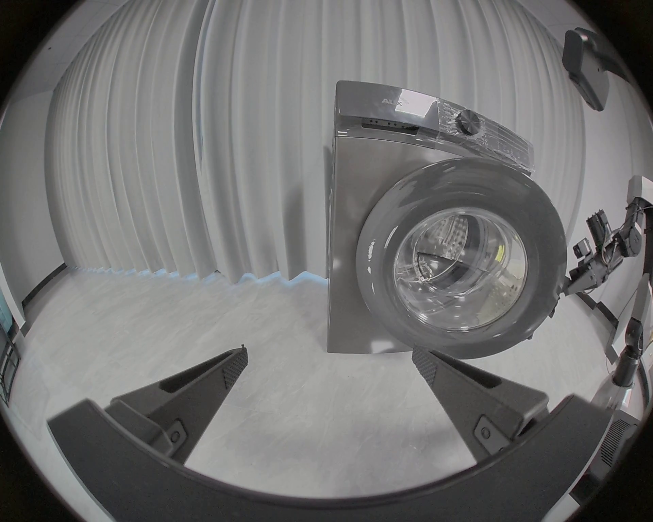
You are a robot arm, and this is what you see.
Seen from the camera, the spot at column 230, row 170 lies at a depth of 81.4cm.
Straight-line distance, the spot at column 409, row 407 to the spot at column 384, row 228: 59.7cm.
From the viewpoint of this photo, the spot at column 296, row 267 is 107.1cm away.
